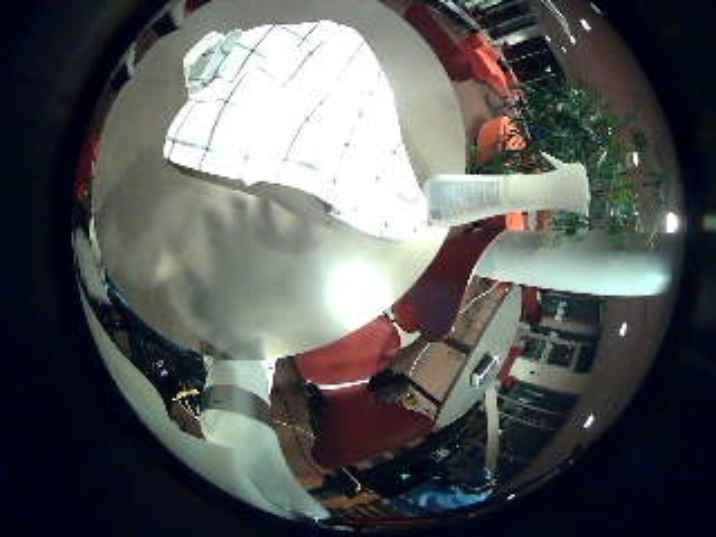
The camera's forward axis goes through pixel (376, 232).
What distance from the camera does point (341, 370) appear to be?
0.634 m

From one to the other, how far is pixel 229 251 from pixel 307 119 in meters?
0.192

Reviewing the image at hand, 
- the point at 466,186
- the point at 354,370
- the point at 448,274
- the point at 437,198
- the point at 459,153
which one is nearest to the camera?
the point at 466,186

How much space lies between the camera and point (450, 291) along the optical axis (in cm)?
43.2

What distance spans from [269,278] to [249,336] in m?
0.092

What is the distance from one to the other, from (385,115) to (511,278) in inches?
69.22

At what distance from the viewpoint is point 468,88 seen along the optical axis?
7.867 feet

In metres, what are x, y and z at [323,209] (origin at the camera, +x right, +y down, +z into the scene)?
(-0.077, -0.020, 0.227)

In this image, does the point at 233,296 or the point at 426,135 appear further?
the point at 426,135

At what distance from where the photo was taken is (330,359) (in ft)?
2.012

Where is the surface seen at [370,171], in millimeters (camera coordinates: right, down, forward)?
(-13, -77, 243)

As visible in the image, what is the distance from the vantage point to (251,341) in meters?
0.162

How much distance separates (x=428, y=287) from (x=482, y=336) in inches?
15.21

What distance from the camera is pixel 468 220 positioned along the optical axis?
0.267m

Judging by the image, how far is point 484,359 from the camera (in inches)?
23.79

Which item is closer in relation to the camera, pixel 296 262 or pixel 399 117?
pixel 296 262

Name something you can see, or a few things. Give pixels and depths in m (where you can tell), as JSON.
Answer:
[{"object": "round white table", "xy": [280, 280], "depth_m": 0.193}, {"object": "green plant", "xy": [587, 146]}]

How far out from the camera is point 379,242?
0.900ft
